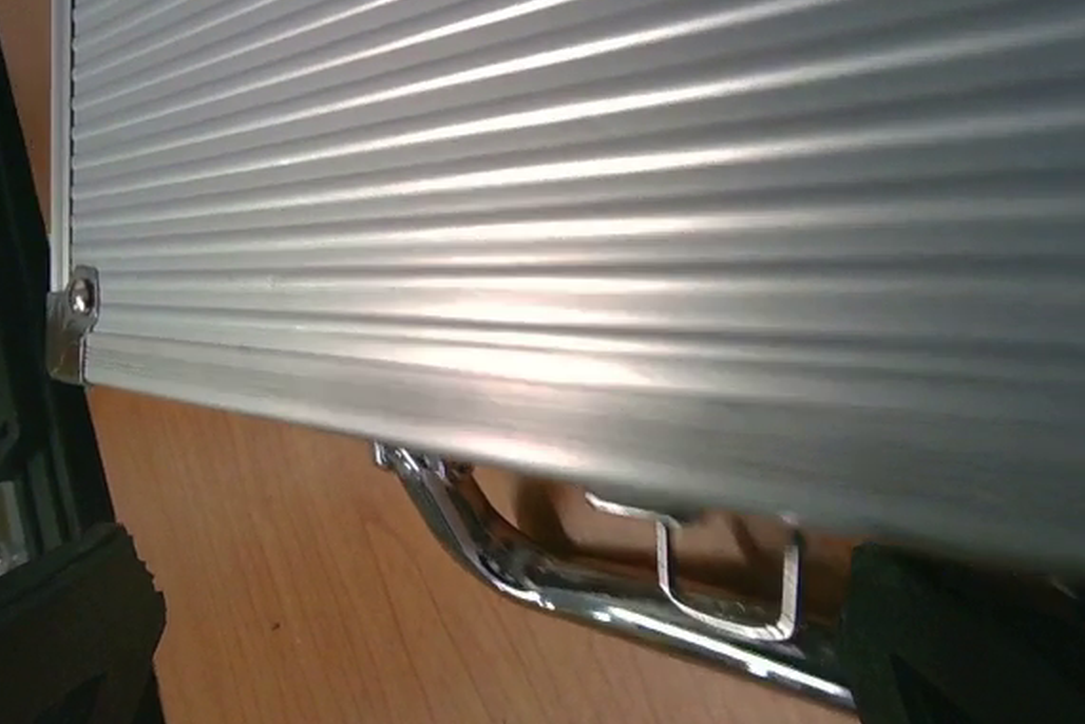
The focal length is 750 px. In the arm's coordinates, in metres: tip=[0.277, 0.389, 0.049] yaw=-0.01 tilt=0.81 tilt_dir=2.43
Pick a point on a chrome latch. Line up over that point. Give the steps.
Chrome latch: at (666, 559)
Where the gripper would land: (641, 510)
Offset right in the picture ≈ 0.005 m
Offset up in the picture ≈ -0.007 m
Picture right, in the arm's axes = (cos(yaw), sin(yaw)) = (cos(-0.01), sin(-0.01)) = (1.000, -0.010)
Picture up, in the arm's axes = (-sin(yaw), cos(yaw)) = (0.010, 1.000)
Move = offset right · picture right + offset up · picture up = 0.005 · (1.000, -0.010) + (-0.007) · (0.010, 1.000) = (0.005, -0.007) m
Target = tip + move = (0.277, 0.389) + (0.005, -0.007) = (0.282, 0.382) m
Length of the move = √(0.005² + (-0.007)²) = 0.009 m
Lined up before the move (within 0.02 m)? 0.009 < 0.02, so yes
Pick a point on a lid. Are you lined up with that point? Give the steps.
Lid: at (544, 132)
Where the gripper would land: (641, 510)
Offset right in the picture ≈ 0.021 m, after correcting for the viewing angle (in raw pixels, the point is left of the landing spot)
Offset up in the picture ≈ 0.048 m
Picture right, in the arm's axes = (cos(yaw), sin(yaw)) = (cos(-0.01), sin(-0.01)) = (1.000, -0.010)
Picture up, in the arm's axes = (-sin(yaw), cos(yaw)) = (0.010, 1.000)
Move = offset right · picture right + offset up · picture up = 0.021 · (1.000, -0.010) + 0.048 · (0.010, 1.000) = (0.021, 0.048) m
Target = tip + move = (0.277, 0.389) + (0.021, 0.048) = (0.298, 0.437) m
Length of the move = √(0.021² + 0.048²) = 0.052 m
Lined up (within 0.02 m)? 0.052 ≥ 0.02, so no
